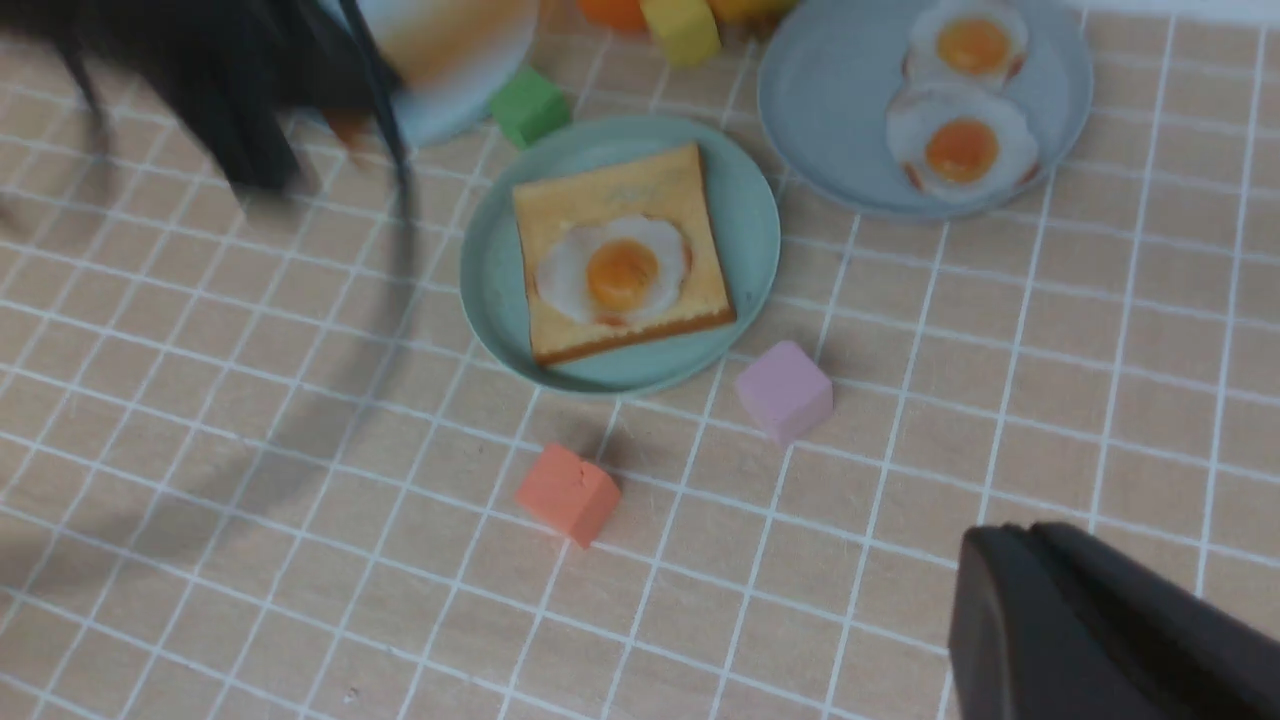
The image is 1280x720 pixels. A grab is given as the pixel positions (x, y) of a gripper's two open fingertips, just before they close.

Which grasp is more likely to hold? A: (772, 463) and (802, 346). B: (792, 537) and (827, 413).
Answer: A

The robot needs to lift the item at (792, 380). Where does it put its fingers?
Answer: [[741, 436], [829, 367]]

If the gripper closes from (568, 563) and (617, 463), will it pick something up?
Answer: Yes

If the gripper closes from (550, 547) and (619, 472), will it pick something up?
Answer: Yes

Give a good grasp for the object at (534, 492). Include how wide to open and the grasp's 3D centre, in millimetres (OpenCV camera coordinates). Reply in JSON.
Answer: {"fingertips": [[531, 546], [624, 464]], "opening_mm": 63, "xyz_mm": [-42, 66, 465]}

